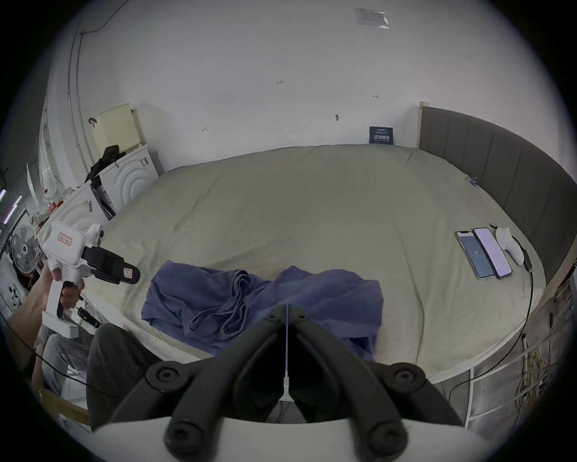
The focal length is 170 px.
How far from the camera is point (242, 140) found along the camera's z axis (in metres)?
1.114

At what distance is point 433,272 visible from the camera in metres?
0.243

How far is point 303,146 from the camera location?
3.360 ft

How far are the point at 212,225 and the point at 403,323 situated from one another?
1.573ft

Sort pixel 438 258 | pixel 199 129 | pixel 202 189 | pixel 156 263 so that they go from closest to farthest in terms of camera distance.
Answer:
pixel 438 258 < pixel 156 263 < pixel 202 189 < pixel 199 129

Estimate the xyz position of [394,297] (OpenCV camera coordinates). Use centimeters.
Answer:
(17.1, 10.7, 22.9)

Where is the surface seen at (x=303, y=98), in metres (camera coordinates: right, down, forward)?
(0.095, -0.856, 0.883)

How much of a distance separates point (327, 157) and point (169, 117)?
135.5cm

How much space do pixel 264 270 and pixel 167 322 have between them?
191mm

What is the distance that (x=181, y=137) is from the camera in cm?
111.7

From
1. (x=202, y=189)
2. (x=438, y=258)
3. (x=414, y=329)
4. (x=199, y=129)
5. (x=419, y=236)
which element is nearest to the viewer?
(x=414, y=329)

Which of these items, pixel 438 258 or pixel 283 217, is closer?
pixel 438 258

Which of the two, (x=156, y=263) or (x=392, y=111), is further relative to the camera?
(x=392, y=111)

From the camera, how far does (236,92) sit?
34.71 inches

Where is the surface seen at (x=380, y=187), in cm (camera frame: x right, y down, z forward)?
(29.1, -14.0, 47.9)

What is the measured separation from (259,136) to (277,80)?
0.416 m

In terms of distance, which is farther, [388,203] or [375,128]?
[375,128]

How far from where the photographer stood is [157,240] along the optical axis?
0.440 meters

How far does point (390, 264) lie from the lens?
0.906ft

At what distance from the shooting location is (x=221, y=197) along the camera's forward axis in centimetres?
57.0

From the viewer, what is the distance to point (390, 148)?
84.4cm

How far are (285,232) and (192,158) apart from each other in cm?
135.3

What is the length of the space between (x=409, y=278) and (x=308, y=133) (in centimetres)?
108.6
